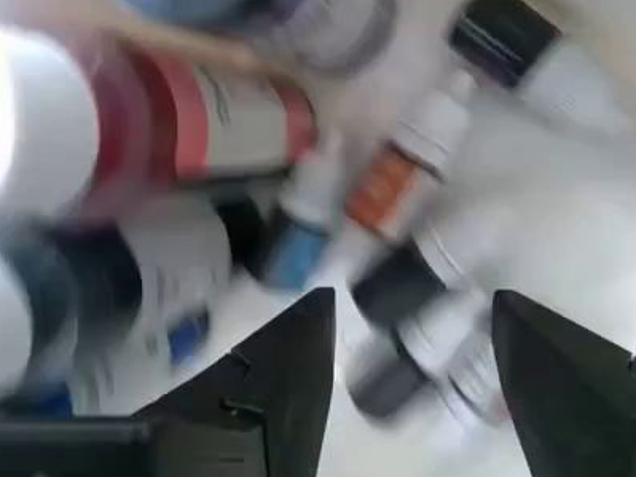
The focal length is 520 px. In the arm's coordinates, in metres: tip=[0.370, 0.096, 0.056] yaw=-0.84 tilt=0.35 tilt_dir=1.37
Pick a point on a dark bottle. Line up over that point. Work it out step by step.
Dark bottle: at (404, 353)
Where the gripper would land: (439, 286)
Error right in the picture ≈ -0.009 m
Error up in the picture ≈ -0.019 m
Picture right, in the arm's axes = (cos(yaw), sin(yaw)) = (cos(-0.84), sin(-0.84)) = (0.667, -0.745)
Picture up, in the arm's axes = (-sin(yaw), cos(yaw)) = (0.745, 0.667)
Move = error right × picture right + error up × picture up = -0.009 × (0.667, -0.745) + (-0.019) × (0.745, 0.667) = (-0.020, -0.006) m
Goal = tip + move = (0.370, 0.096) + (-0.020, -0.006) = (0.350, 0.090) m
Length of the move = √((-0.020)² + (-0.006)²) = 0.021 m
Lined up already (within 0.02 m)? 0.021 ≥ 0.02, so no
